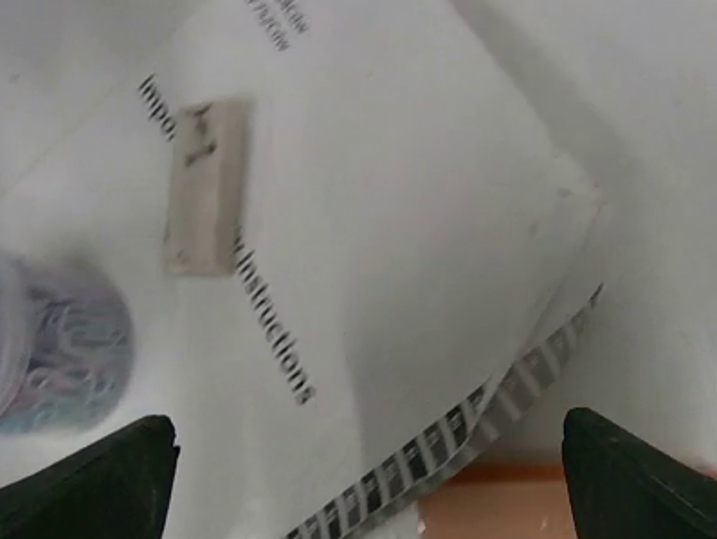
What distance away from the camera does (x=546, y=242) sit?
0.175 meters

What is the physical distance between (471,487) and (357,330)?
5.4 cm

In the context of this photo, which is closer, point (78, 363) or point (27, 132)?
point (78, 363)

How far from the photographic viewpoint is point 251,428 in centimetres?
21.9

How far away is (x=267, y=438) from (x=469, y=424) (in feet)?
0.232

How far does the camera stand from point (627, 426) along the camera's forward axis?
0.189 meters

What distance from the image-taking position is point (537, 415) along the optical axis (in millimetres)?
199

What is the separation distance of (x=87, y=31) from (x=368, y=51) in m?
0.116

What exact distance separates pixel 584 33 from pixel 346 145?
0.255 ft

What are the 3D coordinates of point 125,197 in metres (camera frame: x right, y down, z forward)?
(-0.083, -0.025, 0.261)

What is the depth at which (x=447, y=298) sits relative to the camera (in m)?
0.188

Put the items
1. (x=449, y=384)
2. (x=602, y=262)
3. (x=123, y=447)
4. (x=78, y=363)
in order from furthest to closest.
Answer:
1. (x=78, y=363)
2. (x=602, y=262)
3. (x=449, y=384)
4. (x=123, y=447)

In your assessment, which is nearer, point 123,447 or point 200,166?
point 123,447

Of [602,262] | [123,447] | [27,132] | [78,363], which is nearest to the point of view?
[123,447]

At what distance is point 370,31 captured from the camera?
0.768ft

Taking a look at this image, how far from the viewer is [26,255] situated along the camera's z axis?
0.275m

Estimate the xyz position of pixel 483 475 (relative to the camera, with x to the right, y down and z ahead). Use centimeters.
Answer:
(3.5, 5.7, 19.3)

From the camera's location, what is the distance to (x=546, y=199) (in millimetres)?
179

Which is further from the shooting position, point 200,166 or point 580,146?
point 200,166

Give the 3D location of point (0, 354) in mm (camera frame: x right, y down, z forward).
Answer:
(-100, 24, 201)

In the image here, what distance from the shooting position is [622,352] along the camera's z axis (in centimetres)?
19.3

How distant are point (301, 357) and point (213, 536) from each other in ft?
0.206

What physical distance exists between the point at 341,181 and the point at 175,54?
0.085 m
